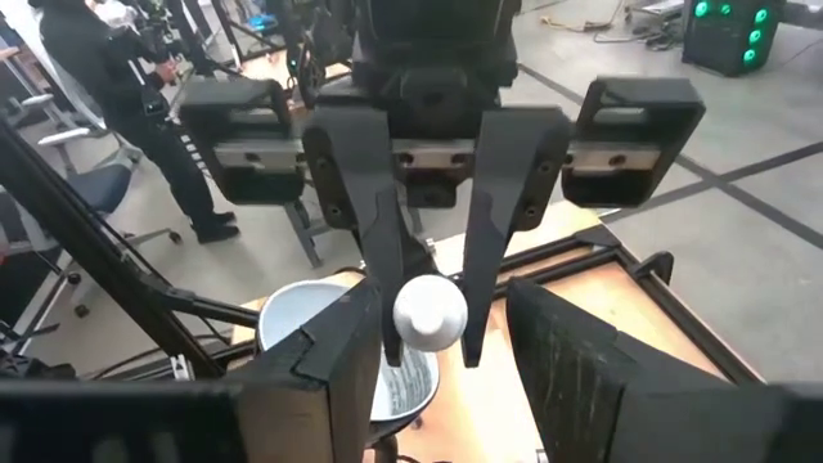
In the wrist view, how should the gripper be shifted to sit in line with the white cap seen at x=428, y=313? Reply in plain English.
Needs 5 mm left and 2 mm down to point at the white cap seen at x=428, y=313.
